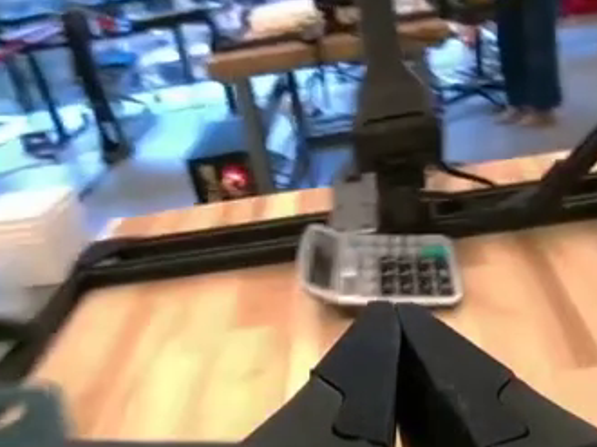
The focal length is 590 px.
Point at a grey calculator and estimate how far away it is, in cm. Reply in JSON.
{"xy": [360, 268], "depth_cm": 55.5}
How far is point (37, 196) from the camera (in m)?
2.619
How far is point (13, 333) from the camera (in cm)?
56.0
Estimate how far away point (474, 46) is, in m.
3.636
